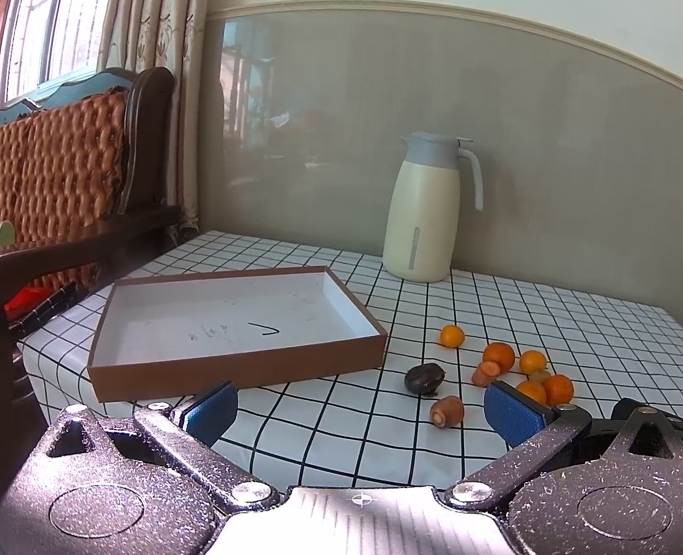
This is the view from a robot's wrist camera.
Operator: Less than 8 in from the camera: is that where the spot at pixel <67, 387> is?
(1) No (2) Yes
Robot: (1) No
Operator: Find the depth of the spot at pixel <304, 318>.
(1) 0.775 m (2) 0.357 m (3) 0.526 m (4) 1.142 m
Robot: (3) 0.526 m
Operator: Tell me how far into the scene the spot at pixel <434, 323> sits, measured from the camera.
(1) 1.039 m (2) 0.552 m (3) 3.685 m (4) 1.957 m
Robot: (2) 0.552 m
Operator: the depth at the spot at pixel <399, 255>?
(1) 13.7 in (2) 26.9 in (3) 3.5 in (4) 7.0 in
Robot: (2) 26.9 in
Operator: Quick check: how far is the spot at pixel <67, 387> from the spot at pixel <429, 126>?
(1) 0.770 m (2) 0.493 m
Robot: (1) 0.770 m
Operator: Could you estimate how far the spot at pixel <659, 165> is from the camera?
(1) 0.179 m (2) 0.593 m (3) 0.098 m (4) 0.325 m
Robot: (2) 0.593 m
